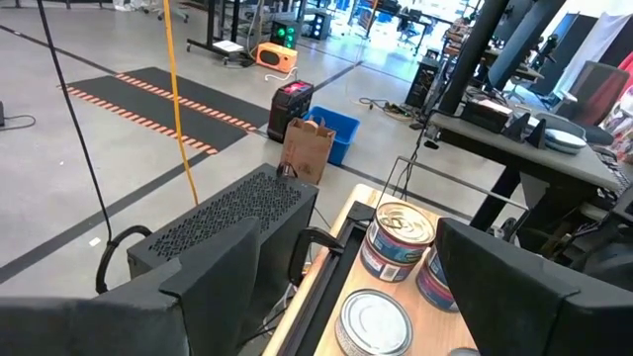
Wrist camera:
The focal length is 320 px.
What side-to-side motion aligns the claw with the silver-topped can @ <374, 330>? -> From here, 5.1 cm to the right.
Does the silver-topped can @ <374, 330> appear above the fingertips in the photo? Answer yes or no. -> No.
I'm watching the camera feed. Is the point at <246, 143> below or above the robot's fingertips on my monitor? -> In the image, the point at <246, 143> is above the robot's fingertips.
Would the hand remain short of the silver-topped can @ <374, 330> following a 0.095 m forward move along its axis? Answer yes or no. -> Yes.
